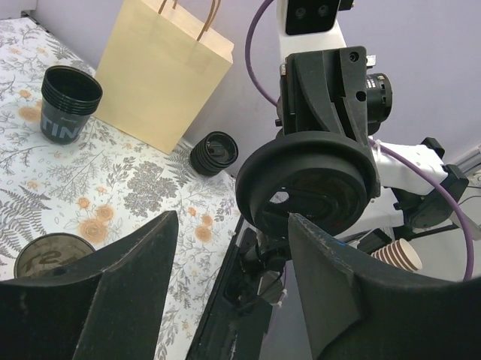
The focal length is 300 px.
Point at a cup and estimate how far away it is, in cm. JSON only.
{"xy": [61, 110], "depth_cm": 47.8}
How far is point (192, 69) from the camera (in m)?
0.561
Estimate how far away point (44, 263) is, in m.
0.391
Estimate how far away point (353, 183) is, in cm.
16.5
